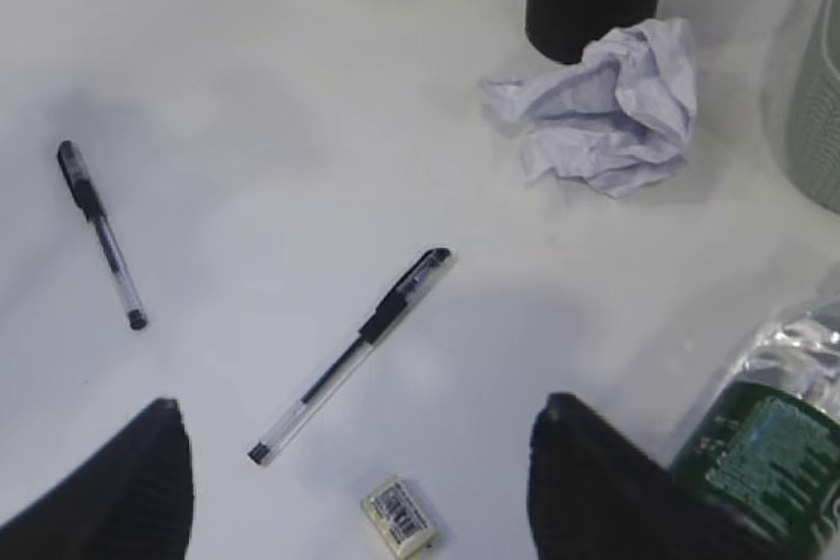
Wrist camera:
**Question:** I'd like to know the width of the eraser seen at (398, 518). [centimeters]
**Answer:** Close to 2.4 cm.

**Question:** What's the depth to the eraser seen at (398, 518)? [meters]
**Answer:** The eraser seen at (398, 518) sits about 0.334 m away.

